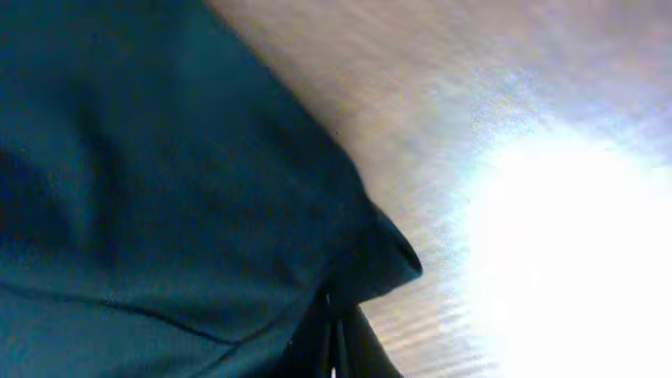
How far off is pixel (415, 186) from whoever took this picture in inches? Use a full sentence.
Answer: The camera is separated from pixel (415, 186) by 3.4 inches.
More than 2.3 inches between the camera and the dark cuff @ (379, 257)? (yes/no)
Answer: yes
Distance of pixel (15, 104) from the lens in inches? Use a full sentence.
Answer: The z-distance from the camera to pixel (15, 104) is 3.6 inches.
How far away from the viewer does pixel (84, 34) sit in inches? Use a full sentence.
Answer: From the lens, pixel (84, 34) is about 3.3 inches away.
What depth would a depth sensor at the camera report for pixel (536, 252) in inches? Use a full sentence.
Answer: From the lens, pixel (536, 252) is about 3.4 inches away.
For this image, is pixel (185, 257) less than 7 inches away from the camera? (yes/no)
Answer: yes
For this image, determine the depth of pixel (642, 110). (Unit: inches) Use a full sentence.
Answer: The distance between the lens and pixel (642, 110) is 3.0 inches.
